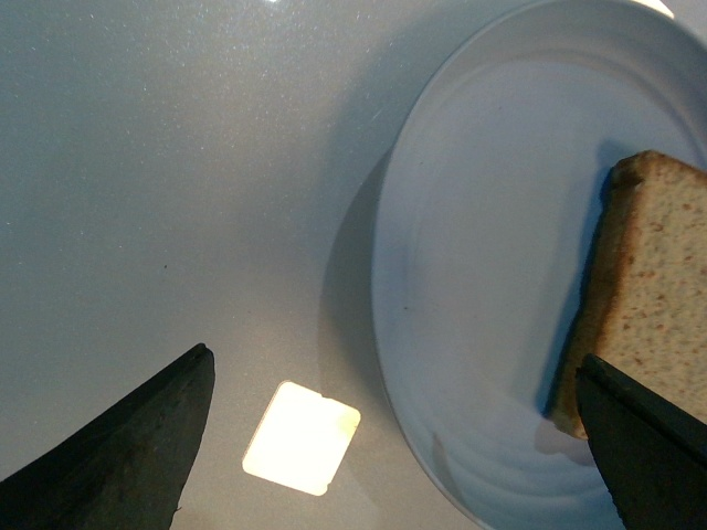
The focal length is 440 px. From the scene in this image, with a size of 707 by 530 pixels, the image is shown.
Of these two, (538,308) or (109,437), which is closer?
(109,437)

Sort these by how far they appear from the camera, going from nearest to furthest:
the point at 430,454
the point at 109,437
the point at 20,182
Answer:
the point at 109,437, the point at 20,182, the point at 430,454

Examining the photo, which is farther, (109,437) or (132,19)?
(132,19)

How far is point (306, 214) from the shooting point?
0.495 ft

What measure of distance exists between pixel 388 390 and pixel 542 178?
0.10 m

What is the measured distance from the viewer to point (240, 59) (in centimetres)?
14.4

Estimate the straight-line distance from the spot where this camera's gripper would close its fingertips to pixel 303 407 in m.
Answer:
0.06

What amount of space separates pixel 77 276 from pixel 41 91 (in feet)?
0.18

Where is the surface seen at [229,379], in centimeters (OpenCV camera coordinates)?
(-4.1, 3.6, 14.5)

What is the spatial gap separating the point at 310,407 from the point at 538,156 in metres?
0.13

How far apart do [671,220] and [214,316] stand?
6.85 inches

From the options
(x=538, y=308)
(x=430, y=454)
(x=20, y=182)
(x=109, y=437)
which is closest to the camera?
(x=109, y=437)

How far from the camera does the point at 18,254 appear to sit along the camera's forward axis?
127mm

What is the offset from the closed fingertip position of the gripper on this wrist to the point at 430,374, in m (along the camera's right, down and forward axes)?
(0.019, 0.016, 0.059)

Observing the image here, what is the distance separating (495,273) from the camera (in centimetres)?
17.0

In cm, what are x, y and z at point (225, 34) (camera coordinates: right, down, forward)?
(-4.1, -7.7, 14.3)

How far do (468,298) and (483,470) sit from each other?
0.07 meters

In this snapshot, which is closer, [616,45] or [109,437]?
[109,437]

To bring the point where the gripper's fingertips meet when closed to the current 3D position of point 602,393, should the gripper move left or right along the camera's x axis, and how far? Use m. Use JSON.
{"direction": "right", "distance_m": 0.043}

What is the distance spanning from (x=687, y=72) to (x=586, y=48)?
0.05 metres

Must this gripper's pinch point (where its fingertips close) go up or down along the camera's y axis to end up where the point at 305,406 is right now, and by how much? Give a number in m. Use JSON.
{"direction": "down", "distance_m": 0.025}

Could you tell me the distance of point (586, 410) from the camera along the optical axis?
97 mm

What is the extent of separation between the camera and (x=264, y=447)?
147 mm

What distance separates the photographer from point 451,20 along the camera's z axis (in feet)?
0.55

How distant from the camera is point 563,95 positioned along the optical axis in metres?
0.18

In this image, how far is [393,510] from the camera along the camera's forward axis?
15.9cm

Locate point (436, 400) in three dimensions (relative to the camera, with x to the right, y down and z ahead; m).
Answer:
(0.031, 0.047, 0.161)
